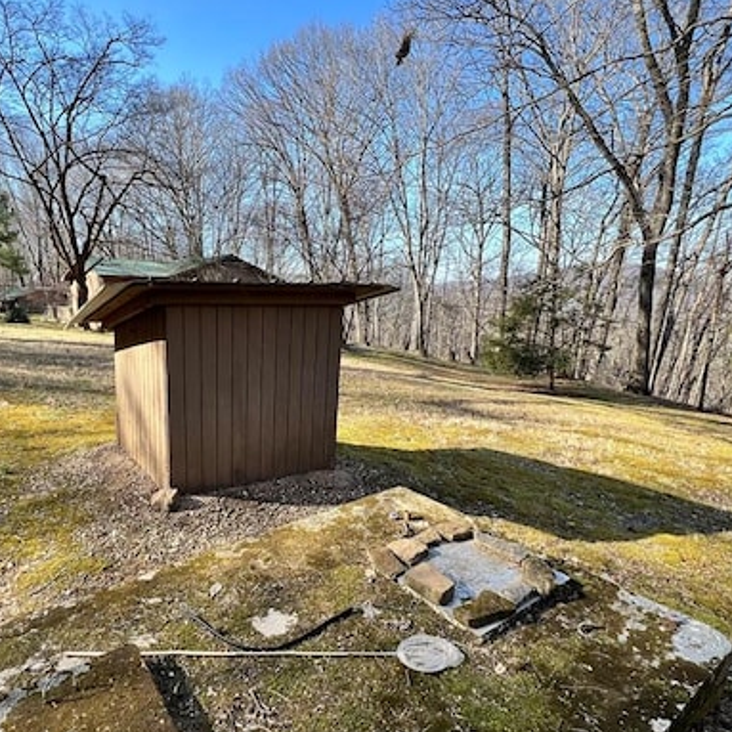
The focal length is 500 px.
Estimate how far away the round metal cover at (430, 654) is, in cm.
175.6
